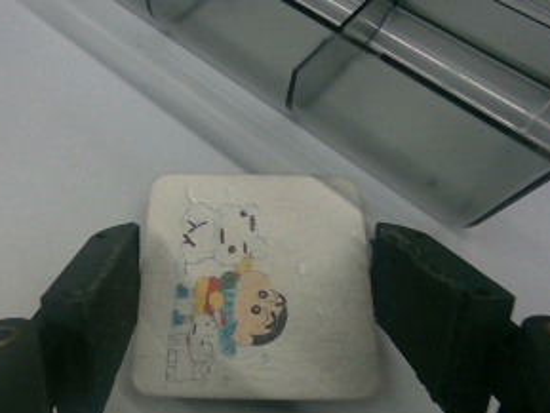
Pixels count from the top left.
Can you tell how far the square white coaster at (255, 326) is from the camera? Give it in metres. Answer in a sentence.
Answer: Relative to the camera, the square white coaster at (255, 326) sits at a depth of 0.086 m.
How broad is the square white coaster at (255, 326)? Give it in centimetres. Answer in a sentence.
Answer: The width of the square white coaster at (255, 326) is 4.9 cm.
